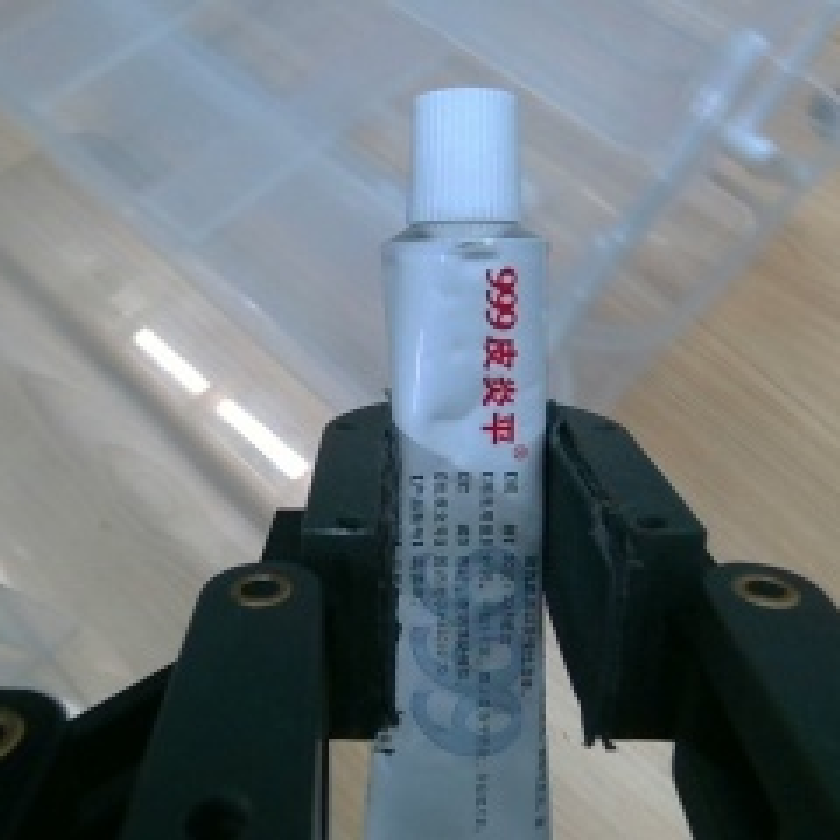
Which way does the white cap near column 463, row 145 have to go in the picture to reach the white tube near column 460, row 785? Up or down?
Down.
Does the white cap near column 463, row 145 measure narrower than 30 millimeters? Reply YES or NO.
YES.
